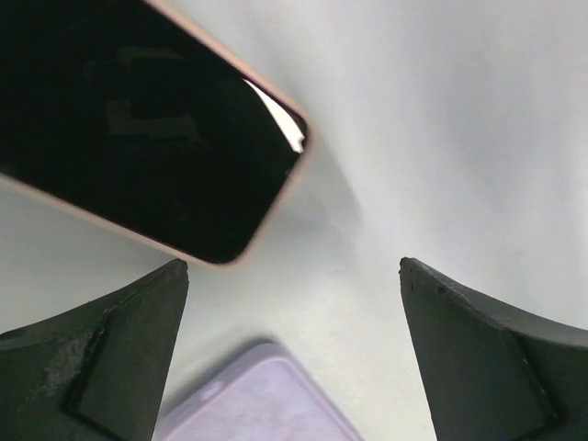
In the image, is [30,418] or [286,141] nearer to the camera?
[30,418]

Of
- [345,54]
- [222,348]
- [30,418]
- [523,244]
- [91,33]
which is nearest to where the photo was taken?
[30,418]

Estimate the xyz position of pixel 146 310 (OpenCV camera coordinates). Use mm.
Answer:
(-47, 27, 111)

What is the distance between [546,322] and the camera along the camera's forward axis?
8.3 cm

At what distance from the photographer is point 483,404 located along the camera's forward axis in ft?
0.27

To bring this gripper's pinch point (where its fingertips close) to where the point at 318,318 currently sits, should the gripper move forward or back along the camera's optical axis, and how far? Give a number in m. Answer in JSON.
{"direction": "forward", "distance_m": 0.036}

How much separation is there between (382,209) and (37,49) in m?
0.15

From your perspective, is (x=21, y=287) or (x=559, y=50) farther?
(x=559, y=50)

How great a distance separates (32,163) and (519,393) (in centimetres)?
14.9

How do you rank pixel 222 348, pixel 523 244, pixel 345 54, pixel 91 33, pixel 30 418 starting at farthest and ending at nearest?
pixel 523 244 > pixel 222 348 > pixel 345 54 > pixel 91 33 > pixel 30 418

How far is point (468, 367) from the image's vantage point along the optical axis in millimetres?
90

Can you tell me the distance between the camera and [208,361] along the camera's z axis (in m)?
0.17

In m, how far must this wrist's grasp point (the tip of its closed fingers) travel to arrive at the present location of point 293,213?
0.03

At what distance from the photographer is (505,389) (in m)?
0.07

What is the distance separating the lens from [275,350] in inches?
7.16

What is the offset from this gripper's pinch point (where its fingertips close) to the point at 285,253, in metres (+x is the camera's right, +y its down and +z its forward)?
(-0.004, -0.004, 0.016)

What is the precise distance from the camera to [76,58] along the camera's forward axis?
0.11 meters

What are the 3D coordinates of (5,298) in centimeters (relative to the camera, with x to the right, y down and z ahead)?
(-10.5, 2.7, 12.8)

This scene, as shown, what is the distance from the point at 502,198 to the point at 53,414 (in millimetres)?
225

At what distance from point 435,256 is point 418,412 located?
0.12 m

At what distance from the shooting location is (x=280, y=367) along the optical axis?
0.613 ft

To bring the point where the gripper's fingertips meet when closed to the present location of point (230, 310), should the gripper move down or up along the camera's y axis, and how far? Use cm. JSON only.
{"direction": "down", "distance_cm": 2.2}

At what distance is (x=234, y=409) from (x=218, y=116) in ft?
0.48

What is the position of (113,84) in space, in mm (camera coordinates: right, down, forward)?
(-61, -46, 118)

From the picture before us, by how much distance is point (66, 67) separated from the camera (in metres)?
0.11

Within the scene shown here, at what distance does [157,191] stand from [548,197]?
0.23 meters
